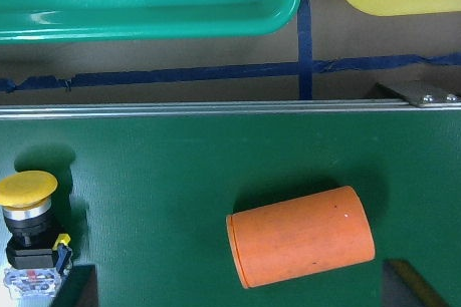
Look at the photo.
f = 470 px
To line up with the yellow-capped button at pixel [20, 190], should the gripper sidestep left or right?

left

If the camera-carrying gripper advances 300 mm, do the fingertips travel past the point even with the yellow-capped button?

yes

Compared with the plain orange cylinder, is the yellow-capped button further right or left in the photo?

left

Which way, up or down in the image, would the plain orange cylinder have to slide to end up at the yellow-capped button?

up

